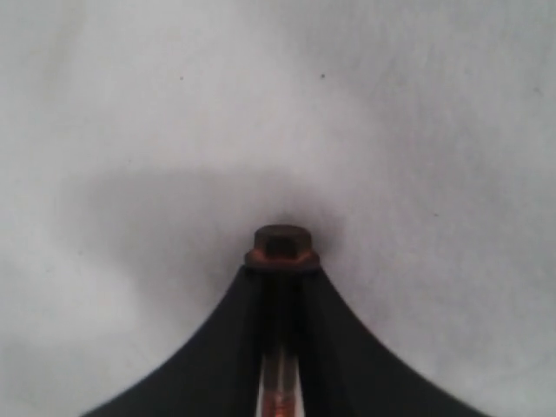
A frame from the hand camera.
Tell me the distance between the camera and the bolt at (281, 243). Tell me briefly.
11.1 centimeters.

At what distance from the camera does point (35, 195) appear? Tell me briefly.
Roughly 14.7 centimeters from the viewpoint.

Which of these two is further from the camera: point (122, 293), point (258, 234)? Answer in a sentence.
Point (122, 293) lies farther out.

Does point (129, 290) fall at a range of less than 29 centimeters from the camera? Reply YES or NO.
YES

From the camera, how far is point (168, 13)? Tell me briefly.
Close to 12.9 centimeters.

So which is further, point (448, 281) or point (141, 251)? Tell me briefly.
Point (141, 251), I'd say.

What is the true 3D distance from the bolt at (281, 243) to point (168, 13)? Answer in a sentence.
It comes to 7.7 centimeters.

